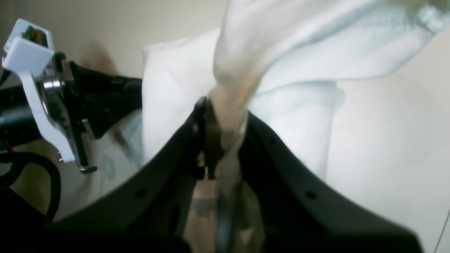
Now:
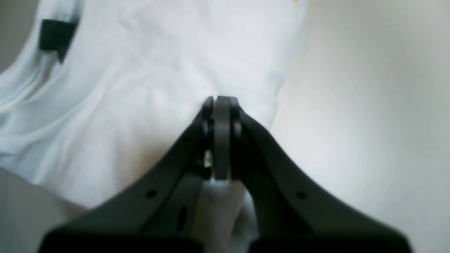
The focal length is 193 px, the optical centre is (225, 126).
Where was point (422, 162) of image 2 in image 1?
[325, 177]
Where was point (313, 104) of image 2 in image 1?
hidden
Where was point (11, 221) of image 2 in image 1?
[99, 187]
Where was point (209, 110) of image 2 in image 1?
on the gripper
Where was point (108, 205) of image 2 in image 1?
on the gripper
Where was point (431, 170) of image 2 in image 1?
[329, 184]
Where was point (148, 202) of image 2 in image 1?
on the gripper
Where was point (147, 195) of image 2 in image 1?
on the gripper
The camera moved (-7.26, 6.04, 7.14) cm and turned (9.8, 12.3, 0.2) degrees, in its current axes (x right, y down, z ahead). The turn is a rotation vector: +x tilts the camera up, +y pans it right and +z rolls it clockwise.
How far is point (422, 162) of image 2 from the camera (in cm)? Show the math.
Match in image 1: (325, 177)
Lens distortion: small
Corrected for the turn = (325, 177) rotated by (-9.8, -12.3, -0.2) degrees = (281, 208)
Disparity in x = 281 - 422 = -141 px
Pixels from centre = 281 - 225 = 56 px
Depth = (focal length * move right - pixels from centre * move ahead) / disparity = (193 * (-7.26) - 56 * 7.14) / (-141) = (-1401.18 - 399.84) / (-141) = -1801.02 / (-141) = 12.8 cm
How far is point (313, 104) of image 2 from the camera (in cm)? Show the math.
Match in image 1: hidden, so can't triangulate
Depth by eye ~ 14.2 cm
